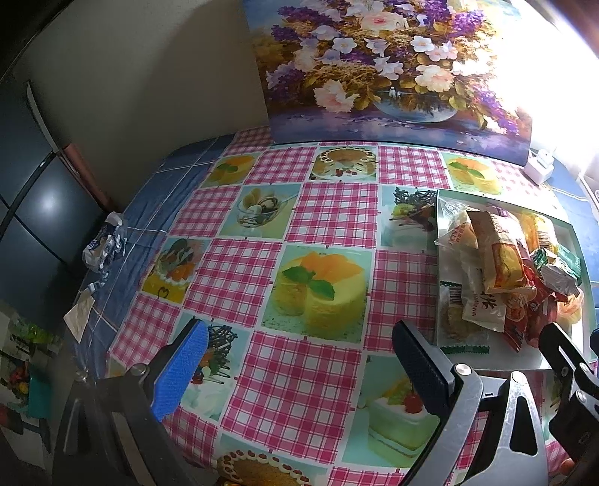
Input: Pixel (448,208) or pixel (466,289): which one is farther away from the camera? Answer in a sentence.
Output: The more distant is pixel (448,208).
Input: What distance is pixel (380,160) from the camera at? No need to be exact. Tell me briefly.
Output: 371 millimetres, roughly.
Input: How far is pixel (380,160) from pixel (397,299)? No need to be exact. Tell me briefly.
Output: 263 millimetres
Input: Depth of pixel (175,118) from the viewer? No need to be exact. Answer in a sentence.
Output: It's roughly 586 millimetres from the lens.
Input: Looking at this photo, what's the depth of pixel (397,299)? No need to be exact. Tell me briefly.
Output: About 234 millimetres.
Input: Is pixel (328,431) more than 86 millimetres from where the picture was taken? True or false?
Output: True.
